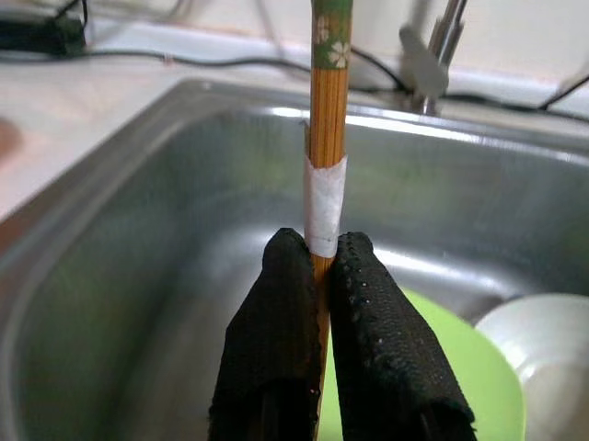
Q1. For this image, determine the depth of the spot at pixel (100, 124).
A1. 29.6 cm

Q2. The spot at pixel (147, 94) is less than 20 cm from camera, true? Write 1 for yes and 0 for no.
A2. 0

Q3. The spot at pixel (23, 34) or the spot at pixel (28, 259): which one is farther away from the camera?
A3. the spot at pixel (23, 34)

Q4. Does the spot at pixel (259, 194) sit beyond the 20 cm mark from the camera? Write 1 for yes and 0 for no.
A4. 1

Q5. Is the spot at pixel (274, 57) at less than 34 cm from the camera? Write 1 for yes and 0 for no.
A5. 0

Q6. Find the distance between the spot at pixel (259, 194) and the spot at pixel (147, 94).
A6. 14.9 cm

